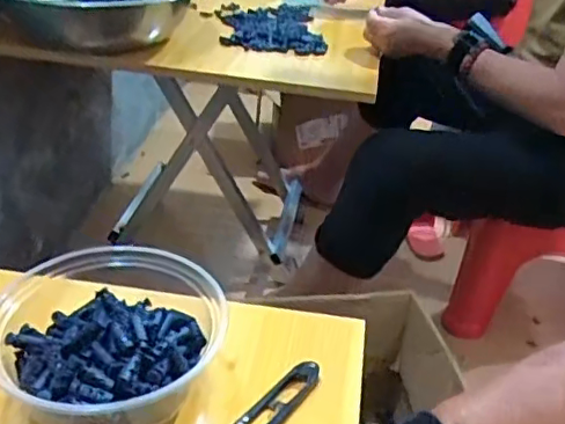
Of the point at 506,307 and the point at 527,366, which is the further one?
the point at 506,307

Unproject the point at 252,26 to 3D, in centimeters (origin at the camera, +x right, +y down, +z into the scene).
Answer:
(-4.4, -28.2, 99.5)

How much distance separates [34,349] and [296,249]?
1.042 metres

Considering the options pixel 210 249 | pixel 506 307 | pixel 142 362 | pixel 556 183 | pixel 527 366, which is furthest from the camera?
pixel 210 249

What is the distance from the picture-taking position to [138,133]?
1.800 metres

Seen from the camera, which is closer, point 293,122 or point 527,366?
point 527,366

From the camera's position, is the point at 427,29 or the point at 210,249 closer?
the point at 427,29

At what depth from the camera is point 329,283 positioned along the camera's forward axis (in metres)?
1.224

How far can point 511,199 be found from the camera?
0.985 m

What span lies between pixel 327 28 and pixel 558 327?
2.332ft

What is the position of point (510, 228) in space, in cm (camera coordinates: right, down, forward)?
(36.3, 2.7, 104.3)

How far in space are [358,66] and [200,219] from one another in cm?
61.6

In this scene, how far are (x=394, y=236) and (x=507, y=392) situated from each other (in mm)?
697

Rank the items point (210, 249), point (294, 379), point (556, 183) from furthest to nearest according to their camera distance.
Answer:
point (210, 249) → point (556, 183) → point (294, 379)

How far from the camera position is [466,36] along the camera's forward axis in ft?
3.012

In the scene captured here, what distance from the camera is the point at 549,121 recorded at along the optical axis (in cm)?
91.0

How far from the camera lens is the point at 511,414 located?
1.000ft

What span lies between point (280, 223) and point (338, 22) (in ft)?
1.574

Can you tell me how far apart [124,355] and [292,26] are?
758 millimetres

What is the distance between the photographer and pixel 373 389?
0.976 metres

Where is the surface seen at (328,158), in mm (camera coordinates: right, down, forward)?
(109, -128, 1564)

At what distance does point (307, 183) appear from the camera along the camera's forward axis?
1579 millimetres

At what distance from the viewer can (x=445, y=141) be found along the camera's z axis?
0.909 m
